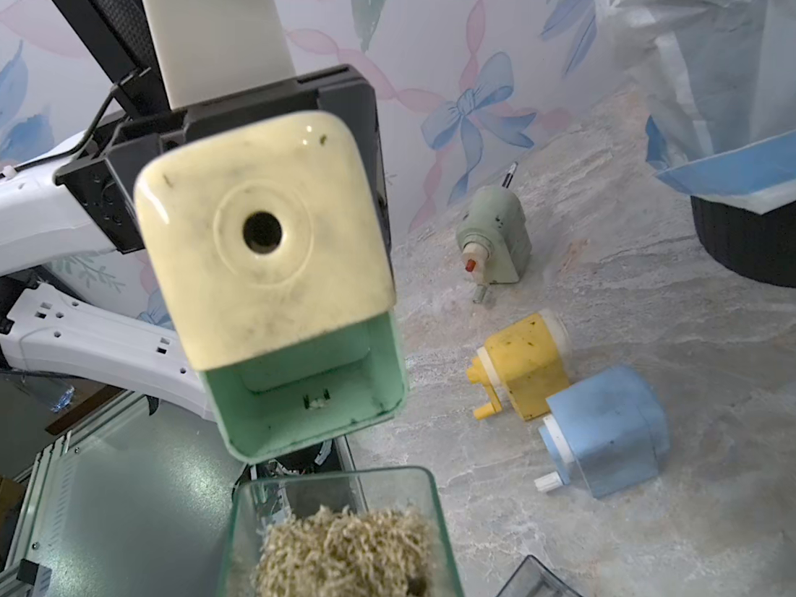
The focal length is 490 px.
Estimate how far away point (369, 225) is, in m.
0.113
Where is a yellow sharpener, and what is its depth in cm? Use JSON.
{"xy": [516, 365], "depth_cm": 40.3}
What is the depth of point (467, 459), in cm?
46.2
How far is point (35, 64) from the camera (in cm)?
53.6
